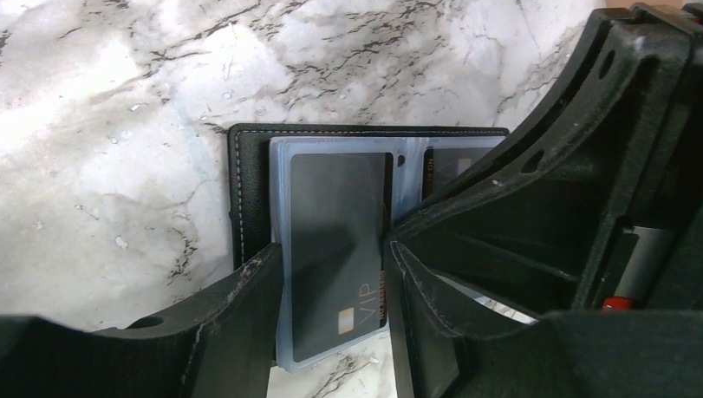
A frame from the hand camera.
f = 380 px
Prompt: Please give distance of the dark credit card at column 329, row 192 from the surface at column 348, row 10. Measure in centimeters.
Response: about 7.8 cm

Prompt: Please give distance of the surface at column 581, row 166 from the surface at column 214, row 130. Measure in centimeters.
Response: about 12.4 cm

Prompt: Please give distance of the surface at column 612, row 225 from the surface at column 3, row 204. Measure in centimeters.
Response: about 18.3 cm

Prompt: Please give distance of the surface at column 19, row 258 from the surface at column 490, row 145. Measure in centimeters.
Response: about 20.4 cm

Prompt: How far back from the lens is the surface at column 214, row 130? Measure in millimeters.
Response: about 141 mm

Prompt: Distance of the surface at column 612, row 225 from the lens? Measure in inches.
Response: about 4.3 in

